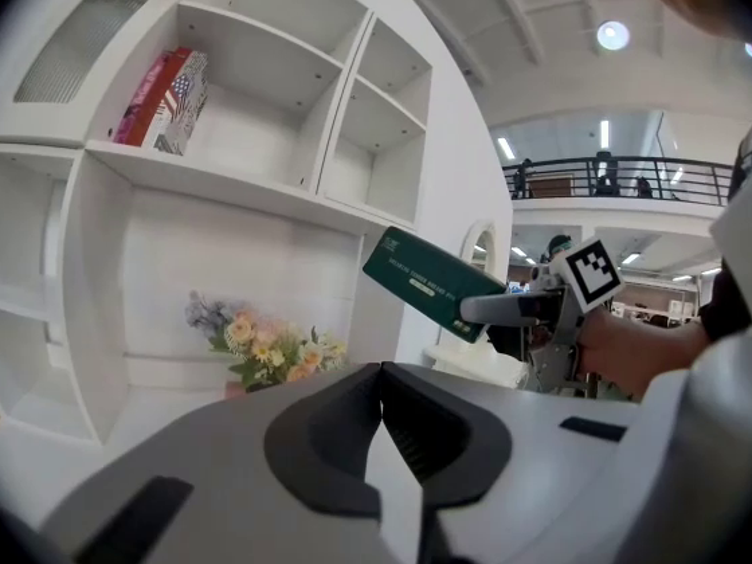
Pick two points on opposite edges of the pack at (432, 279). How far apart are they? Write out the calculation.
Actual span ≈ 7.2 cm
Endpoints: (416, 307), (448, 253)
Span in the image = sqrt((448 - 416)^2 + (307 - 253)^2) = 63 px
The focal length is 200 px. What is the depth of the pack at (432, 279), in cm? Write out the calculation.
Depth = focal length * actual span / span in the image = 200 * 7.2 / 63 = 22.9 cm
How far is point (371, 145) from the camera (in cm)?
65.1
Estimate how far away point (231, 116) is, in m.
0.39
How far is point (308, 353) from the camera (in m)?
0.32
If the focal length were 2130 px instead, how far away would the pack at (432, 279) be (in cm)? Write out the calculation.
Depth = focal length * actual span / span in the image = 2130 * 7.2 / 63 = 243.4 cm
